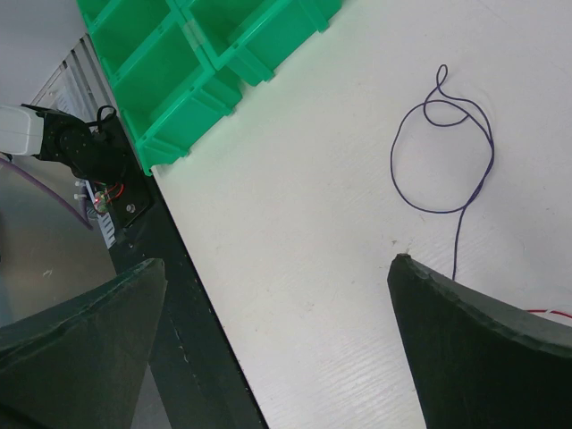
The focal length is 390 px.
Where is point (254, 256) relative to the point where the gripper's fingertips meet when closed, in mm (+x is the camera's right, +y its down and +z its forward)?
(-36, 32, 324)

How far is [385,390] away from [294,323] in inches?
4.59

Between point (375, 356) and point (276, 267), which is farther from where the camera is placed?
point (276, 267)

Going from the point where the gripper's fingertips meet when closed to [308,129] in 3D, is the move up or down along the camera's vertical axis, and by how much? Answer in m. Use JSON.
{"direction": "up", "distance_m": 0.122}

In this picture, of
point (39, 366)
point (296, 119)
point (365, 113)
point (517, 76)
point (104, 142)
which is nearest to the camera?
point (39, 366)

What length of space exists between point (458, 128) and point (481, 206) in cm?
8.2

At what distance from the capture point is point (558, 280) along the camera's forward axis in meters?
0.328

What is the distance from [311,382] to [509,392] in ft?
1.224

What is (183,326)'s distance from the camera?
508 millimetres

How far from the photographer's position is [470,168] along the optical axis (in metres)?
0.374

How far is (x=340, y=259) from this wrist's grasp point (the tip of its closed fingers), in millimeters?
280

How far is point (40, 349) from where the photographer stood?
7.0cm

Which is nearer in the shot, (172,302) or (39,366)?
(39,366)

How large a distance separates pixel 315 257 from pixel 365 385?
141 mm

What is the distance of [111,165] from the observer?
57.2cm

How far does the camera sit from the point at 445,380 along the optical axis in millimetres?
100

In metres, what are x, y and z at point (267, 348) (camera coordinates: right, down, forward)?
(-0.021, 0.155, 0.445)

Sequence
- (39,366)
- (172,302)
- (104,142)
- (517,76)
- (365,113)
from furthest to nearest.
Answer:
(104,142) > (172,302) > (365,113) > (517,76) > (39,366)

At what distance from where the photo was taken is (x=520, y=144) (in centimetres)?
35.7

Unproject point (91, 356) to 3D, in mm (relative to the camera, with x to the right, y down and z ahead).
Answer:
(-46, 33, 89)

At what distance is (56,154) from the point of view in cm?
51.0

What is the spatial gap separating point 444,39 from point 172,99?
375 mm

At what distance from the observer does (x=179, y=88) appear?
57.3 centimetres

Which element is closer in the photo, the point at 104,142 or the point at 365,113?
the point at 365,113

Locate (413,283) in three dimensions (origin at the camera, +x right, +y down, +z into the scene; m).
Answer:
(0.041, 0.022, 0.123)

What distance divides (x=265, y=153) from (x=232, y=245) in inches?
4.88

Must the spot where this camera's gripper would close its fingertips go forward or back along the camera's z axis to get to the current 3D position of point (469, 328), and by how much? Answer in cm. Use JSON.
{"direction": "back", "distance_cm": 6.2}
